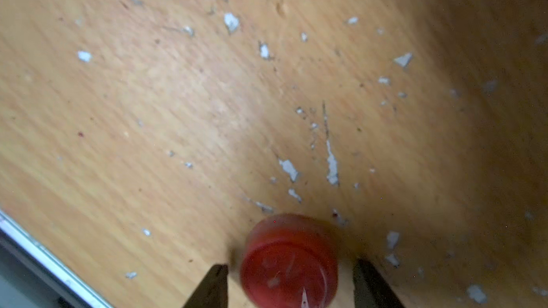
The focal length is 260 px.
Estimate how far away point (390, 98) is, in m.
0.08
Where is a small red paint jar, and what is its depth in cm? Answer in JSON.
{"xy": [288, 267], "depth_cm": 8.4}
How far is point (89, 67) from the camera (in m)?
0.08
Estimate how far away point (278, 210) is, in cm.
9.2
